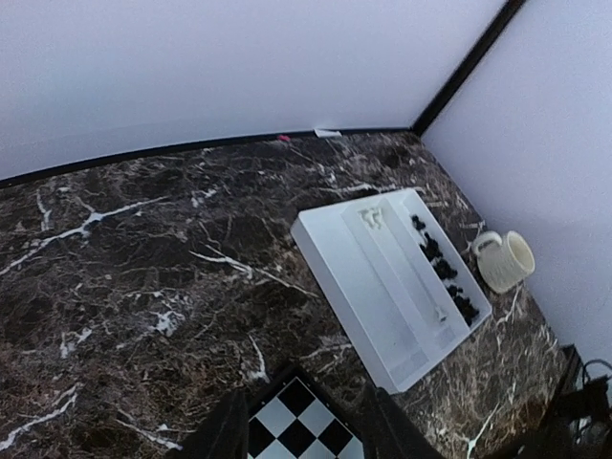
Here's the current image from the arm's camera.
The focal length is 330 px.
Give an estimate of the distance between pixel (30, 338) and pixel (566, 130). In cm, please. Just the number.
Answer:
98.4
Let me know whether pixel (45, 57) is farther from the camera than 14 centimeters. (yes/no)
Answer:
yes
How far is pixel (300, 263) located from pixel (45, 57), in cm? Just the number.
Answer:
41.6
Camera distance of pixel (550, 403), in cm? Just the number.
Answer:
46.0
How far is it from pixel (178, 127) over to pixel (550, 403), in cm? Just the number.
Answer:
85.9
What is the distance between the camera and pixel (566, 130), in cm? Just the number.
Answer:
53.8
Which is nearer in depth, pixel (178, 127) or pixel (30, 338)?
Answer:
pixel (30, 338)
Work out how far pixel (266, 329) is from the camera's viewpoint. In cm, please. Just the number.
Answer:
36.6
